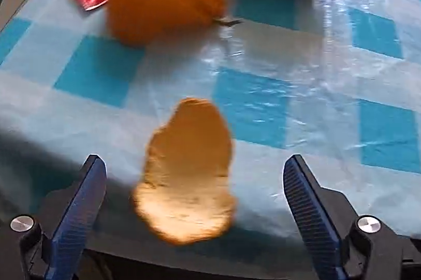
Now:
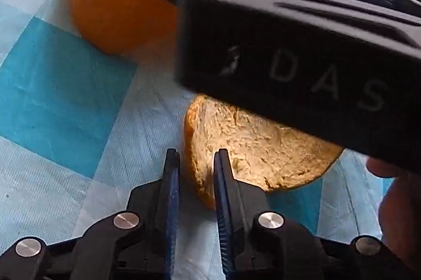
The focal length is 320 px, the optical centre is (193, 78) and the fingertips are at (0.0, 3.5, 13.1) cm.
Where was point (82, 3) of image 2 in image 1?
[110, 20]
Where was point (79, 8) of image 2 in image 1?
[109, 23]
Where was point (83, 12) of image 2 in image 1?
[111, 25]
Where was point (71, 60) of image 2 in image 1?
[109, 52]
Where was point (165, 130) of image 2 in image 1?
[163, 81]
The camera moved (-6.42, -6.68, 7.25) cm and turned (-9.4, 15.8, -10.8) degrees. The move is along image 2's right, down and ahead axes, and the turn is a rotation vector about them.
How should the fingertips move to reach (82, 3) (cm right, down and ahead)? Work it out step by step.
In image 1: (110, 20)
Lens distortion: small
Without the rotation = (110, 20) rotated by (9.4, -15.8, 10.8) degrees = (19, -74)
Disparity in y = -74 - 3 = -77 px
Pixels from centre = -74 - 78 = -152 px
Depth = (focal length * move down - pixels from centre * move ahead) / disparity = (320 * (-6.68) - (-152) * 7.25) / (-77) = (-2137.6 - (-1102)) / (-77) = -1035.6 / (-77) = 13.4 cm
Right of the camera ≈ -5.0 cm
Down from the camera ≈ -3.4 cm
Offset = (right, down, depth) - fingertips = (-5.0, -3.4, 13.4) - (0.0, 3.5, 13.1) = (-5.0, -6.9, 0.3) cm
Is that point where the fingertips would close? no
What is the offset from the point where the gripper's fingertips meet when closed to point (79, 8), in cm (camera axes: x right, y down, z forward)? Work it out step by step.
In image 1: (109, 23)
Lens distortion: small
Without the rotation = (109, 23) rotated by (9.4, -15.8, 10.8) degrees = (18, -71)
Disparity in y = -71 - 8 = -79 px
Pixels from centre = -71 - 78 = -149 px
Depth = (focal length * move down - pixels from centre * move ahead) / disparity = (320 * (-6.68) - (-149) * 7.25) / (-79) = (-2137.6 - (-1080.25)) / (-79) = -1057.35 / (-79) = 13.4 cm
Right of the camera ≈ -5.1 cm
Down from the camera ≈ -3.2 cm
Offset = (right, down, depth) - fingertips = (-5.1, -3.2, 13.4) - (0.0, 3.5, 13.1) = (-5.1, -6.7, 0.3) cm
Is that point where the fingertips would close? no
